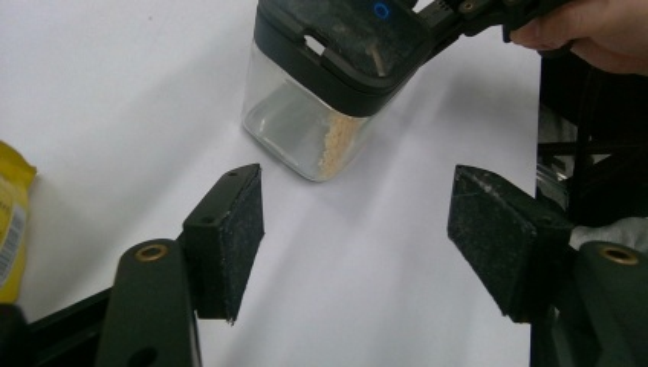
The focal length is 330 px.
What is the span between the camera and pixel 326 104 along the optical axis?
16.2 centimetres

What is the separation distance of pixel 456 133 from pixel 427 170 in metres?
0.054

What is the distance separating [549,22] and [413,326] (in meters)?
0.192

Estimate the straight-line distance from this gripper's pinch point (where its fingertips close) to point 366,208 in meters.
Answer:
0.103

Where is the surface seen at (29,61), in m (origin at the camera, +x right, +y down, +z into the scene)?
(-0.169, -0.070, 0.189)

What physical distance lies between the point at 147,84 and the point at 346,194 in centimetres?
14.2

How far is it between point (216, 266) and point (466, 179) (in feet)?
0.236

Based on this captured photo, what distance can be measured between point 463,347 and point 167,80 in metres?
0.242

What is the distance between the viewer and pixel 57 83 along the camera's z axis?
0.188 metres

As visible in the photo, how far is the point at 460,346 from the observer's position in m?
0.188

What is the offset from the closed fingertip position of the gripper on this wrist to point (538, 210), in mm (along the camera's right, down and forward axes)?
(40, 4, -35)

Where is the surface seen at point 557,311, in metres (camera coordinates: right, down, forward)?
(0.052, 0.028, 0.073)

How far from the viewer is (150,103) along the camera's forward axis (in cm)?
20.0

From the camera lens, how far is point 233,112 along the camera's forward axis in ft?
0.707

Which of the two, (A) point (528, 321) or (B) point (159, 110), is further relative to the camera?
(B) point (159, 110)

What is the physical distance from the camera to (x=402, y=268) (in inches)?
7.90

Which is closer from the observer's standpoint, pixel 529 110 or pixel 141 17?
pixel 141 17

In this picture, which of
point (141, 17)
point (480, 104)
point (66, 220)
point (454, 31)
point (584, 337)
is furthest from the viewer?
point (480, 104)

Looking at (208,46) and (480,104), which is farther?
(480,104)

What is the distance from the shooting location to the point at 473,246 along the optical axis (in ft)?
0.308

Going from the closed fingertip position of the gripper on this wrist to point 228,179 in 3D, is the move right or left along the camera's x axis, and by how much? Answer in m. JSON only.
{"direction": "left", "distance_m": 0.037}

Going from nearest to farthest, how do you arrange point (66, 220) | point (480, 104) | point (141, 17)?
point (66, 220) → point (141, 17) → point (480, 104)

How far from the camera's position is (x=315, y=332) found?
167mm

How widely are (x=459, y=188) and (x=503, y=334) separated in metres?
0.148

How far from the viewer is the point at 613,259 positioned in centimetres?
6.5

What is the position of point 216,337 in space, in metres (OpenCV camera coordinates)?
(-0.050, 0.071, 0.153)

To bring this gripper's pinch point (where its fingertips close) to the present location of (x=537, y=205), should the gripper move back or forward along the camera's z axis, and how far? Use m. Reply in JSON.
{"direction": "back", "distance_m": 0.034}
